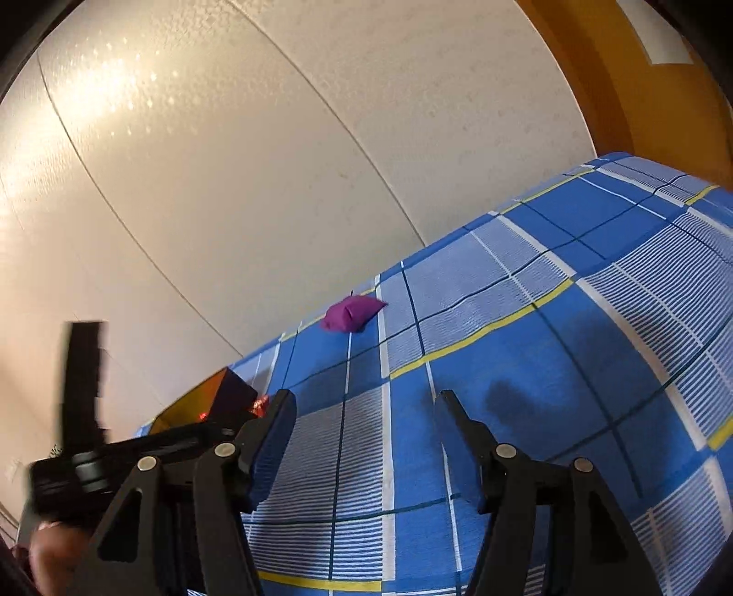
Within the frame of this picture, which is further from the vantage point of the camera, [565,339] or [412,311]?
[412,311]

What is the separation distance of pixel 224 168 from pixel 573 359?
448 mm

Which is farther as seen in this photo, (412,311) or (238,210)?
(238,210)

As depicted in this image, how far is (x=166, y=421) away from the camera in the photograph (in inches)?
16.35

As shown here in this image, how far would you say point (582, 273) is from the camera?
169 millimetres

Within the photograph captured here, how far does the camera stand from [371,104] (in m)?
0.287

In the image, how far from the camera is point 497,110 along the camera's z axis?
28.1 centimetres

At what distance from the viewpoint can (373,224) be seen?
0.384 m

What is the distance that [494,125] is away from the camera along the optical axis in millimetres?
294

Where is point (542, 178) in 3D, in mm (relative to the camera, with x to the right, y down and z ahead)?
(276, -218, 331)

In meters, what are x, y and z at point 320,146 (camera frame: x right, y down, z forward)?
(-0.058, -0.228, 0.320)

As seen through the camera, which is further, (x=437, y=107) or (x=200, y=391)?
(x=200, y=391)

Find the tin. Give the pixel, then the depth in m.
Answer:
[215, 396], 0.280 m

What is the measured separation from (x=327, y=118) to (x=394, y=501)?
40.7 centimetres

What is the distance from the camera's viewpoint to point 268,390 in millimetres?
330

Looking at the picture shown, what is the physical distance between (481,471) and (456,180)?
37.8cm

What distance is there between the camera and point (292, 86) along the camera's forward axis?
26.7 centimetres

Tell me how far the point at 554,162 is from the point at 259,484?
504mm

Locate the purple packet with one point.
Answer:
(350, 312)
